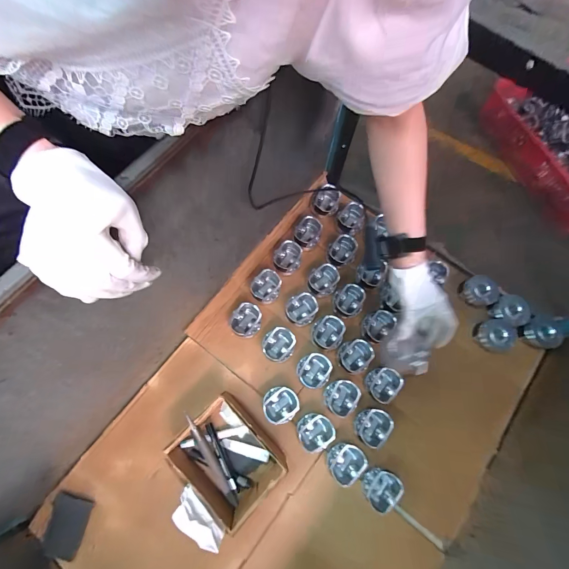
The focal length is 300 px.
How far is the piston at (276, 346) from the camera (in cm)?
70.3
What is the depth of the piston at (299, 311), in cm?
73.7
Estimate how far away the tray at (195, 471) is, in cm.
61.3
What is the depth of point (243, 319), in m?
0.69
